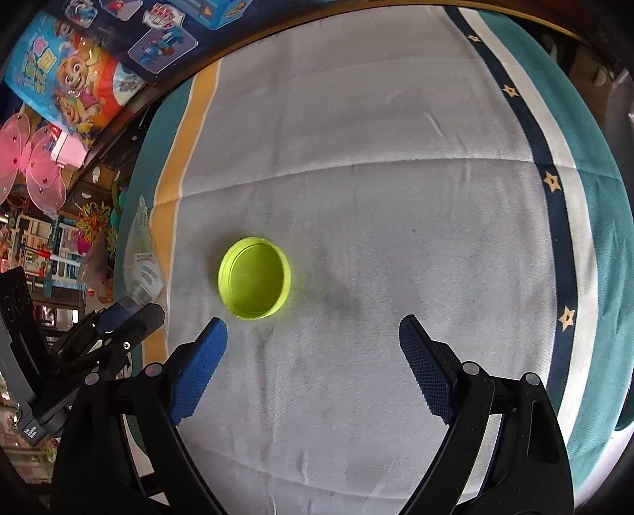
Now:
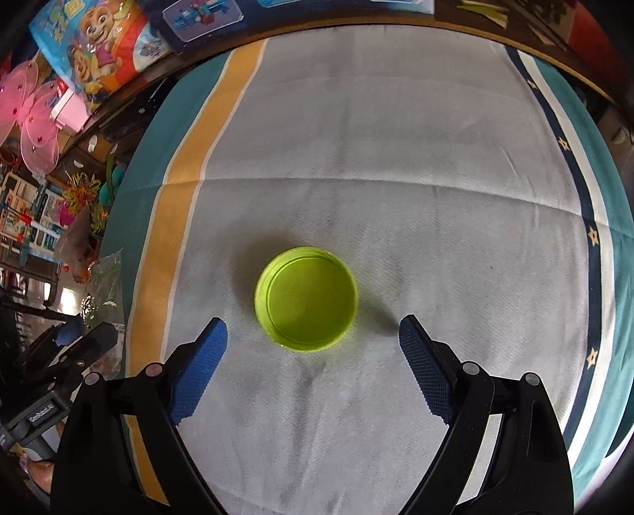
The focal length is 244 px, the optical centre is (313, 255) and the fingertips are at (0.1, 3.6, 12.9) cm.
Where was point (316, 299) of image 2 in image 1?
[261, 278]
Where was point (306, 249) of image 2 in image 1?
[249, 239]
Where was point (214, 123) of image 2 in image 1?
[186, 145]
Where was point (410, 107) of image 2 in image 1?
[335, 96]
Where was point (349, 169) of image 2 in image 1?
[281, 167]
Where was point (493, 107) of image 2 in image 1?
[422, 74]
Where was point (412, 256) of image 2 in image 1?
[333, 231]
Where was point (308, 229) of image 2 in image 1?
[253, 222]
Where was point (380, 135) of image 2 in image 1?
[308, 130]
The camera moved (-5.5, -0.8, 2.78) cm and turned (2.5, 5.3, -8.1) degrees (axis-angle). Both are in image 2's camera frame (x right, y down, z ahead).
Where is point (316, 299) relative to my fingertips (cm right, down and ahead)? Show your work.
Same point in image 1: (261, 278)
Lens distortion: small
Corrected for the turn = (261, 278) rotated by (-2.5, -5.3, 8.1) degrees = (233, 280)
Disparity in x = 233 - 316 = -83 px
Pixels from centre = 233 - 313 = -80 px
Depth = (focal length × move right - pixels from centre × move ahead) / disparity = (244 × (-5.5) - (-80) × 2.78) / (-83) = (-1342 - (-222.4)) / (-83) = -1119.6 / (-83) = 13.5 cm
Right of the camera = (x - centre x) × depth / focal length = (316 - 313) × 13.5 / 244 = 0.2 cm
Down from the camera = (y - centre y) × depth / focal length = (299 - 255) × 13.5 / 244 = 2.4 cm
From the fingertips = (right, down, depth) - fingertips = (0.2, 2.4, 13.5) - (0.1, 3.6, 12.9) = (0.1, -1.2, 0.6) cm
Between the fingers? maybe
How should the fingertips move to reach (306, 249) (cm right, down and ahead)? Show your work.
Same point in image 1: (249, 239)
Lens distortion: small
Corrected for the turn = (249, 239) rotated by (-2.5, -5.3, 8.1) degrees = (227, 239)
Disparity in x = 227 - 306 = -79 px
Pixels from centre = 227 - 313 = -86 px
Depth = (focal length × move right - pixels from centre × move ahead) / disparity = (244 × (-5.5) - (-86) × 2.78) / (-79) = (-1342 - (-239.08)) / (-79) = -1102.92 / (-79) = 14.0 cm
Right of the camera = (x - centre x) × depth / focal length = (306 - 313) × 14.0 / 244 = -0.4 cm
Down from the camera = (y - centre y) × depth / focal length = (249 - 255) × 14.0 / 244 = -0.3 cm
From the fingertips = (right, down, depth) - fingertips = (-0.4, -0.3, 14.0) - (0.1, 3.6, 12.9) = (-0.5, -3.9, 1.1) cm
Between the fingers? no
